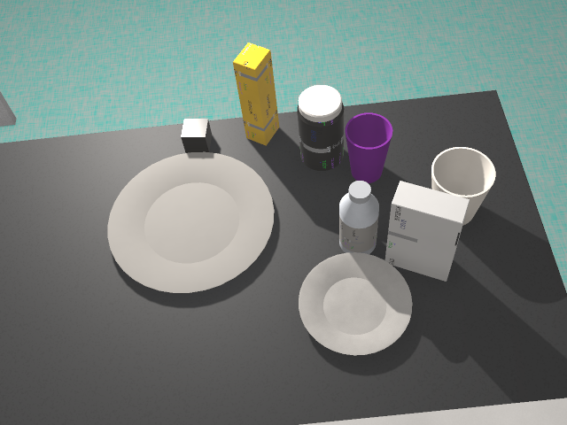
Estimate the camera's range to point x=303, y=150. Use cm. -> about 108.0 cm
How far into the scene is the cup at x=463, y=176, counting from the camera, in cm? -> about 103.0 cm
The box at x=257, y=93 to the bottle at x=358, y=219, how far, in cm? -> about 26.3 cm
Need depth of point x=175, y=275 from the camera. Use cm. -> about 100.6 cm
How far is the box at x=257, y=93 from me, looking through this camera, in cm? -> about 104.0 cm
